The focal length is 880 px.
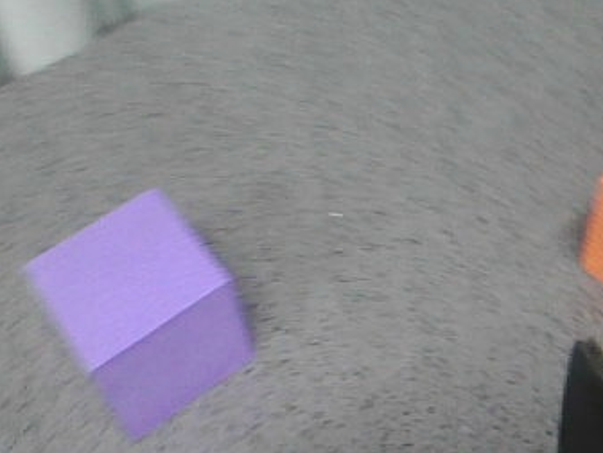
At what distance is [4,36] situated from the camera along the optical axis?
50.2cm

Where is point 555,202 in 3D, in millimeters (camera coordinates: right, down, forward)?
(114, -11, 404)

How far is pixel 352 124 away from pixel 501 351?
145mm

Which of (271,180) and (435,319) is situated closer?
(435,319)

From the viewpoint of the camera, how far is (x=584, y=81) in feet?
1.466

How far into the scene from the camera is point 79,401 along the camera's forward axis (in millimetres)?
370

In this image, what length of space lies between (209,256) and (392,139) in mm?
144

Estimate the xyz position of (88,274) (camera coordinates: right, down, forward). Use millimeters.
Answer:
(-82, 18, 337)

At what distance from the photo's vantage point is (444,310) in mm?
376

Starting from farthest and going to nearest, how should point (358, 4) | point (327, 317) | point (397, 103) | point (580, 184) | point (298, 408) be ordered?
1. point (358, 4)
2. point (397, 103)
3. point (580, 184)
4. point (327, 317)
5. point (298, 408)

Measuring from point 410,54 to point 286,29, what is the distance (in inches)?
2.93

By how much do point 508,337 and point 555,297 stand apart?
0.028 metres

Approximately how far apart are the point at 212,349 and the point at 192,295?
1.36 inches

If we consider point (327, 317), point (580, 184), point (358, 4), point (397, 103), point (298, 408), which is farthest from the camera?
point (358, 4)

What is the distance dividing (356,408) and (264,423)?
3.7 cm

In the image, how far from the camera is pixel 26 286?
0.411 metres

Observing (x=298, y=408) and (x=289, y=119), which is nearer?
(x=298, y=408)

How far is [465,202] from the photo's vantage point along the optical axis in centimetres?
41.0

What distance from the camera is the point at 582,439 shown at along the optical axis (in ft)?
0.323

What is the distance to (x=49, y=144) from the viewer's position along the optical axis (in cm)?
46.9

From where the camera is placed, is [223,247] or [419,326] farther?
[223,247]

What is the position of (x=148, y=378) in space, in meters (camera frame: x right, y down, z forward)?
(-0.059, 0.058, 0.334)

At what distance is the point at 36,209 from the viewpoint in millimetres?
441
